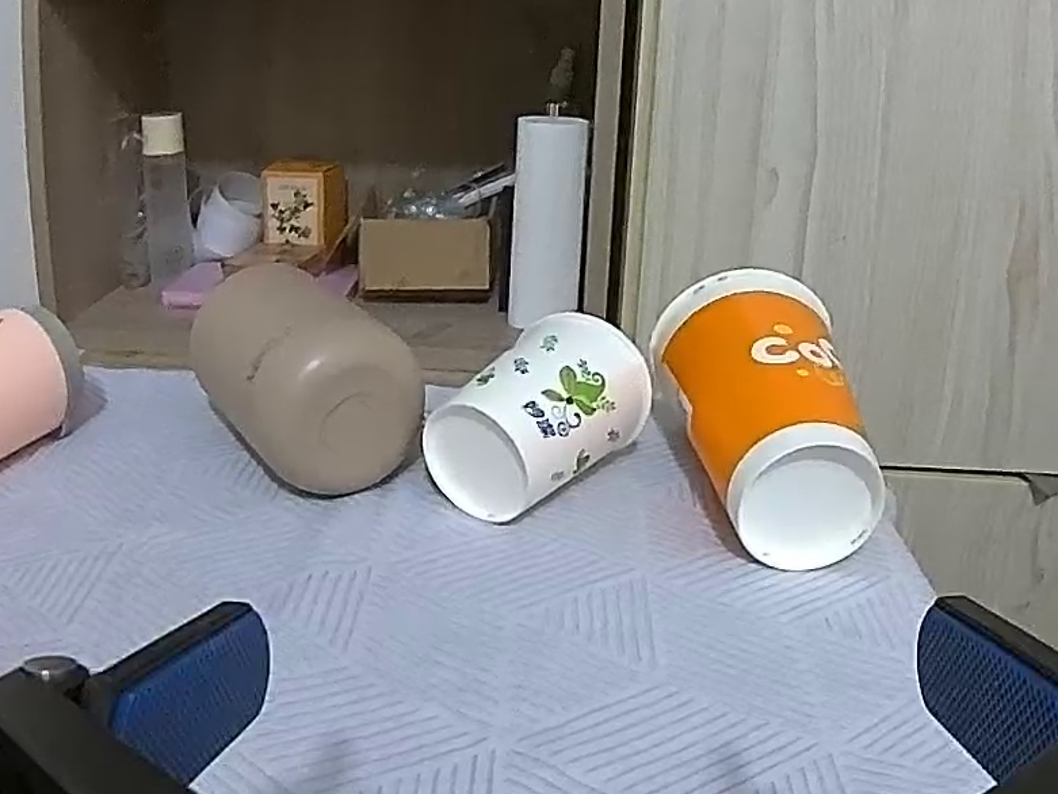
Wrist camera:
<question>With x growing to the right, is centre_x minus the orange cup at pixel (772, 412)'s x greater than zero?</question>
<answer>no</answer>
<question>If a robot misplaced the white printed cup at pixel (538, 415) onto the tan cup at pixel (312, 399)'s location, which direction in the image fixes it, left or right?</question>
<answer>right</answer>
<question>If the camera pans right, does the tan cup at pixel (312, 399) leave the frame later or earlier than whatever is at the centre right now?</question>
<answer>earlier</answer>
<question>A cursor meant for the orange cup at pixel (772, 412) was placed on the white printed cup at pixel (538, 415) by mistake. Which direction, as seen in this photo, corrects it: left or right?</question>
<answer>right</answer>
